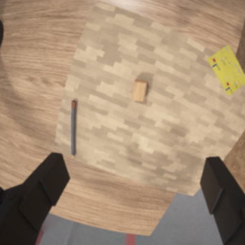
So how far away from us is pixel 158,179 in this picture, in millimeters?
356 millimeters
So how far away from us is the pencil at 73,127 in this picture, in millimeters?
315 millimeters
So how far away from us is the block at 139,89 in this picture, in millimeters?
246 millimeters
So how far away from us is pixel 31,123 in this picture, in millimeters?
341 millimeters
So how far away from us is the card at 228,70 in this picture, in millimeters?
230 millimeters
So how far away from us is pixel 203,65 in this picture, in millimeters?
237 millimeters
